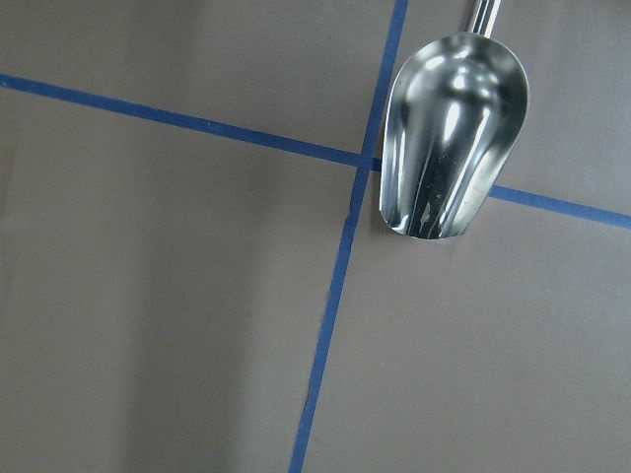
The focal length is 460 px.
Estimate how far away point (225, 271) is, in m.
0.36
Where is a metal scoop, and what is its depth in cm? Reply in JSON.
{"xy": [458, 98], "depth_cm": 31.8}
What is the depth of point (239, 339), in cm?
35.8
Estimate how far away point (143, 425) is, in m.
0.36
